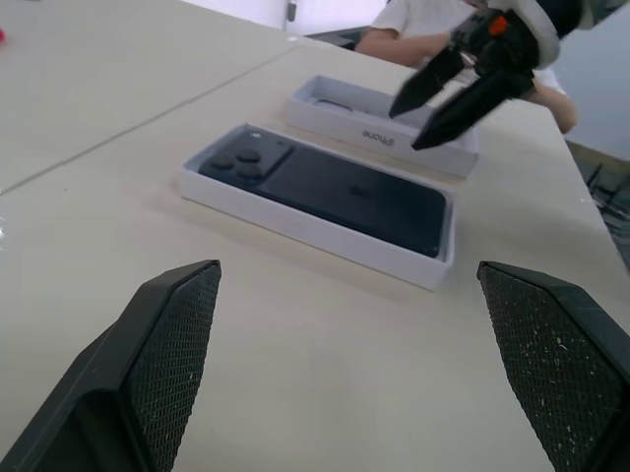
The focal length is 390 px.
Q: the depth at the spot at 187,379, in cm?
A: 7.9 cm
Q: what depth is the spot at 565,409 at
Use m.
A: 0.068 m
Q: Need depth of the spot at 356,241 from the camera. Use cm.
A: 22.3 cm
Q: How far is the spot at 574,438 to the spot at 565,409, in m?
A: 0.005 m
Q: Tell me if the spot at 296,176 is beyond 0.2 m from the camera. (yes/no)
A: yes
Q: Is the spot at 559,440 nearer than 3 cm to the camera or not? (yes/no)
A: no
